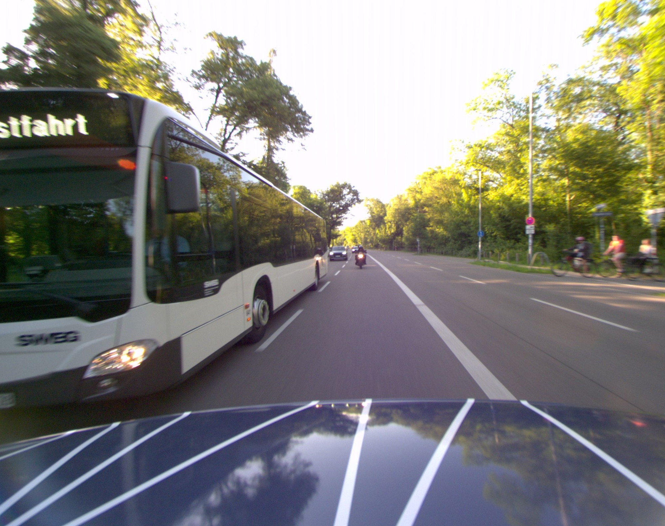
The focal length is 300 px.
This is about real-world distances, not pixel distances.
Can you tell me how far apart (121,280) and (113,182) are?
2.82 ft

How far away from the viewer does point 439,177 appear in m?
47.2

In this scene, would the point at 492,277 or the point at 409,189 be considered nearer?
the point at 492,277

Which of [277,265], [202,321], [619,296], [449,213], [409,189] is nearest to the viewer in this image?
[202,321]

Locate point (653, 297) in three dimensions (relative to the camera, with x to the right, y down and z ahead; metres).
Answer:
(8.48, 0.93, 7.01)

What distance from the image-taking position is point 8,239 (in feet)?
13.6

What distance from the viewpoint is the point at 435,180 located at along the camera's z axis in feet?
163

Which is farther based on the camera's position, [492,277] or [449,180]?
[449,180]

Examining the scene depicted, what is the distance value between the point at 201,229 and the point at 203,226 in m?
0.50

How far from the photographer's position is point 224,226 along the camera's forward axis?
4.03m

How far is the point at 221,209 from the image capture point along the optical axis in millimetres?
4060

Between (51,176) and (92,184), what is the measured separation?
1.02 feet

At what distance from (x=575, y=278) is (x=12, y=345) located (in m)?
15.6

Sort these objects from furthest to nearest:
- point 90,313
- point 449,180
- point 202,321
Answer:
point 449,180
point 202,321
point 90,313

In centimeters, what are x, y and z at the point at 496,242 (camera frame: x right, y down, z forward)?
(1682, -204, 2883)

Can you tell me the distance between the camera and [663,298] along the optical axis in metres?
6.75

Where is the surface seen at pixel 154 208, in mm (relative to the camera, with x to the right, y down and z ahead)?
(-1581, -499, 2944)

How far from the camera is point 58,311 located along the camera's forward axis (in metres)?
2.82

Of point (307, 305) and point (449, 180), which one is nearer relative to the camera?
point (307, 305)

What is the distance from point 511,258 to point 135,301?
26998 mm

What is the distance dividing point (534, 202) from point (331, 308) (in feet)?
88.6

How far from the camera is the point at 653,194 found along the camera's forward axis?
68.1 feet

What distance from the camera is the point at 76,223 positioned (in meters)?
2.98
